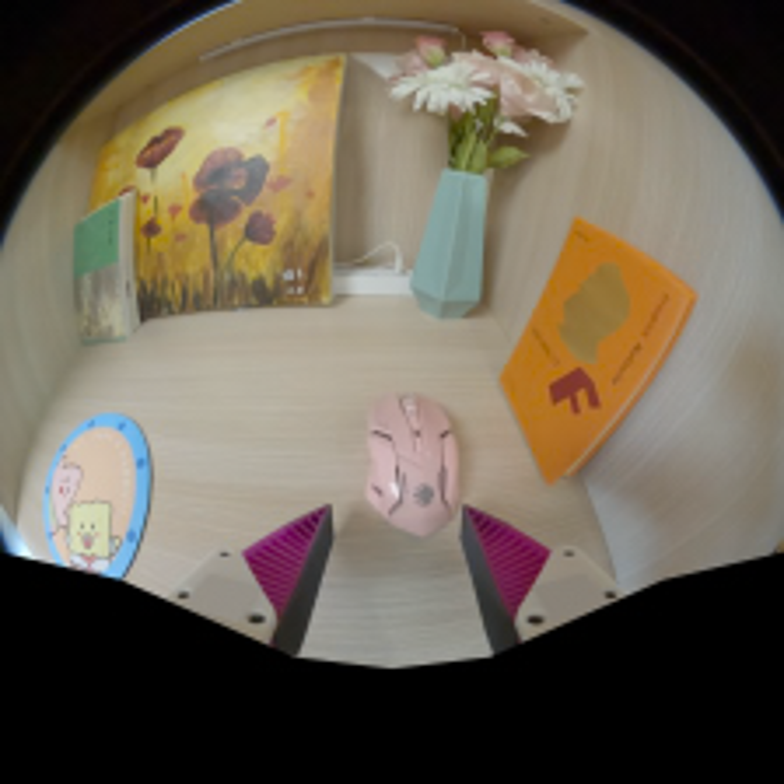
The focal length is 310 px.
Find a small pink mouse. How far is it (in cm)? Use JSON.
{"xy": [411, 477], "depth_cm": 19.1}
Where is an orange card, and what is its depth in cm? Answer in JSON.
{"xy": [607, 313], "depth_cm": 16.7}
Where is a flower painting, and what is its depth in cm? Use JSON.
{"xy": [232, 176], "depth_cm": 28.1}
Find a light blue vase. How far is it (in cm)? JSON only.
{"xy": [449, 264], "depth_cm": 33.2}
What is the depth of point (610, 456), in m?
0.198
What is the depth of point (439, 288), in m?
0.354
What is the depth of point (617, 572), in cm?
15.9
